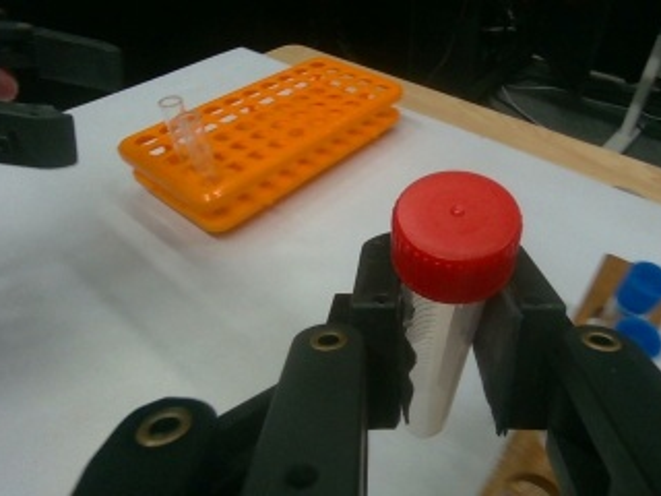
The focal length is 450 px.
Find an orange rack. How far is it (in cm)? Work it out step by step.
Position in the image: (290, 125)
Endpoints: (154, 194), (395, 84)
Size in pixels = sqrt((395 - 154)**2 + (194 - 84)**2) = 265 px
Real size ~ 24.6 cm
Distance from the camera = focal length * real size / size in pixels = 450 * 24.6 / 265 = 41.8 cm
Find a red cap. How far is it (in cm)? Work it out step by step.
Position in the image: (457, 218)
Endpoints: (456, 172), (456, 302)
Size in pixels = 302 - 172 = 130 px
Real size ~ 2.2 cm
Distance from the camera = focal length * real size / size in pixels = 450 * 2.2 / 130 = 7.6 cm
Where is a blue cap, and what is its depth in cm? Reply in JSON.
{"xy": [647, 284], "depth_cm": 16.3}
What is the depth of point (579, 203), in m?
0.394
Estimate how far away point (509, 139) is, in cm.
50.8
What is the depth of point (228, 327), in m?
0.296
